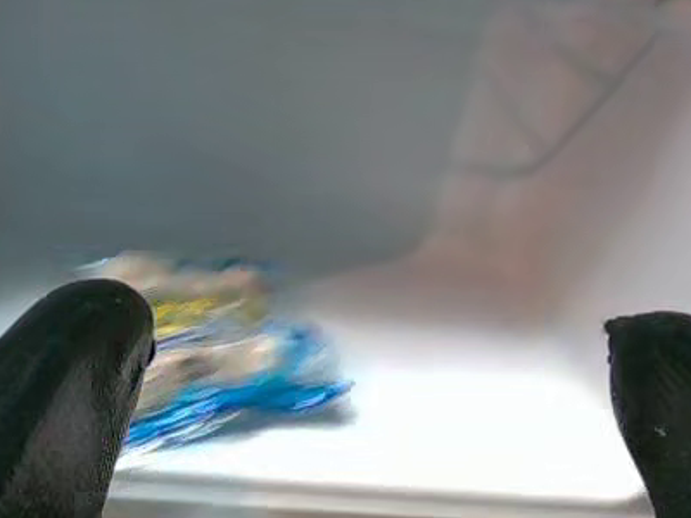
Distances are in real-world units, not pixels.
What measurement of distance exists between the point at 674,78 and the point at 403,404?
0.18 metres

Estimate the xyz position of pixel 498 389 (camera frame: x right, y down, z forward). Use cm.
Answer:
(7.5, 6.3, 34.2)

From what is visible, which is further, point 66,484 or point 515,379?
point 515,379

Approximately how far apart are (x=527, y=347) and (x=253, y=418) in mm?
160

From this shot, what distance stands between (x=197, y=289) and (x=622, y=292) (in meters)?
0.20

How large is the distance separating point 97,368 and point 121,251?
1.092 ft

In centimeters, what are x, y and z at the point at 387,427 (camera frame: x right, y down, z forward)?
(1.9, 7.4, 30.8)

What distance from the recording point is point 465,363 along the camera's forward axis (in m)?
0.36

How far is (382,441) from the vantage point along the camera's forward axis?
11.79 inches

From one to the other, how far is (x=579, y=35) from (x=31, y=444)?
361 millimetres

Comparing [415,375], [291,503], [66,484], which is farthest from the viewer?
[415,375]

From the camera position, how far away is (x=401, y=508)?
11.07 inches

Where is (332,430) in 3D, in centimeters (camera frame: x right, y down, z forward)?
(-0.6, 7.4, 30.1)

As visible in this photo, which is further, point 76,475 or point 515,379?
point 515,379

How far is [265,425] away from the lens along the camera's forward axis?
296mm

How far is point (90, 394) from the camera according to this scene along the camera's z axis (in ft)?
0.25

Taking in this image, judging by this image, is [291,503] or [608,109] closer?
[291,503]

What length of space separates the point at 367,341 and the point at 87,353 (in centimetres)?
29.0

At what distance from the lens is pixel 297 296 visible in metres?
0.39

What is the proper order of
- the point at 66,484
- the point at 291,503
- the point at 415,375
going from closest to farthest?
the point at 66,484 < the point at 291,503 < the point at 415,375

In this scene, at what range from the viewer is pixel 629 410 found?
0.10 m

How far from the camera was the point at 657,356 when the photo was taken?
87mm

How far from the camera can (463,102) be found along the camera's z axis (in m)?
0.41
